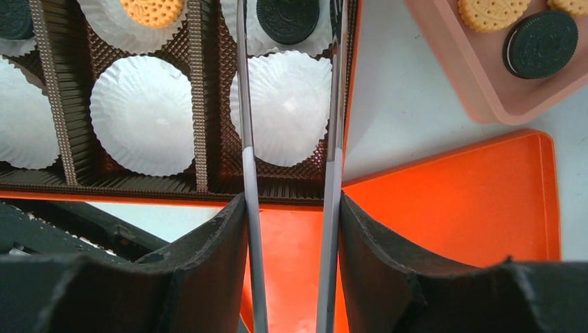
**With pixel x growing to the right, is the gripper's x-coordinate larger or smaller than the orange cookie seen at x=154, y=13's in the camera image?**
Larger.

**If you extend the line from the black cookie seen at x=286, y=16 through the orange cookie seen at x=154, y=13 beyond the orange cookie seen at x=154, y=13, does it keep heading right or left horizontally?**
Left.

